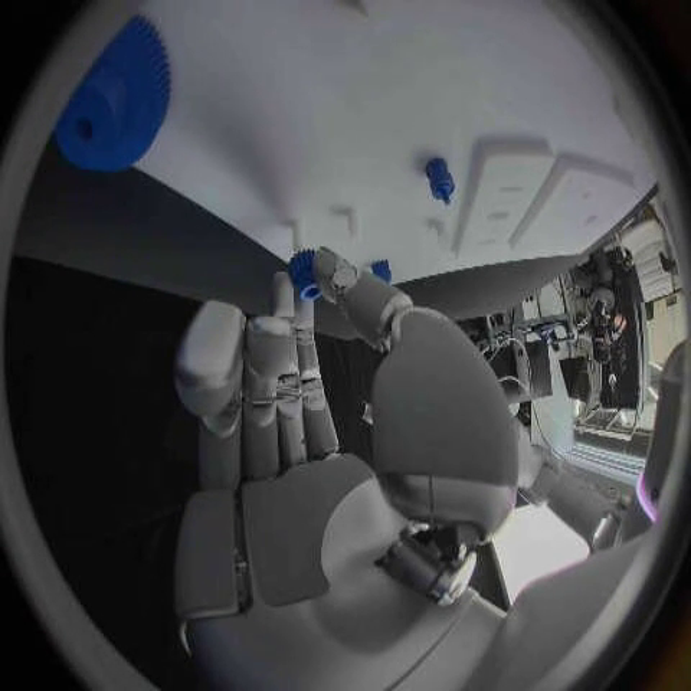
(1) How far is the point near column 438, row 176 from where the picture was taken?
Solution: 8.2 cm
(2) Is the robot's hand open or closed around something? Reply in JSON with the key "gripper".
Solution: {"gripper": "closed around something"}
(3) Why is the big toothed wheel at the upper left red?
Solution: It isn't red; it's blue.
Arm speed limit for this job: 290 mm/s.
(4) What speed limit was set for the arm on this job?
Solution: 290 mm/s
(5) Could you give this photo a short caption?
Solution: Robot hand handling small blue parts
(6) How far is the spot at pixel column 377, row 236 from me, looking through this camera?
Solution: 15.4 cm
